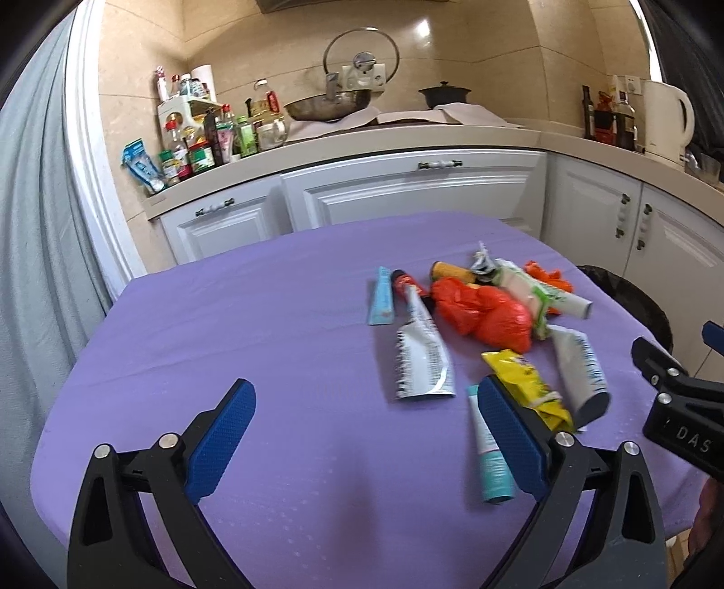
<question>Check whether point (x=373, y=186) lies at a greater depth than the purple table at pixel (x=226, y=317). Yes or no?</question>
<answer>yes</answer>
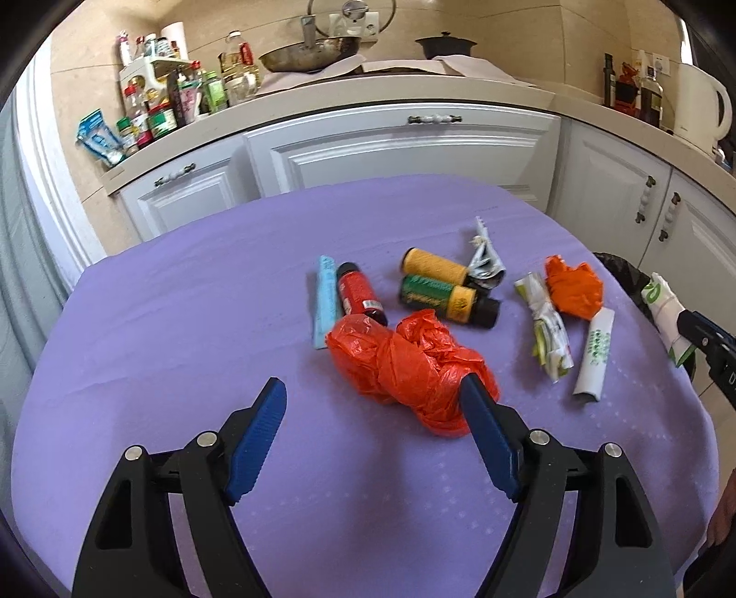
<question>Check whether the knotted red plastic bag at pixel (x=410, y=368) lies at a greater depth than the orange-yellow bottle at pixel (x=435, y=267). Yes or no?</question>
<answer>no</answer>
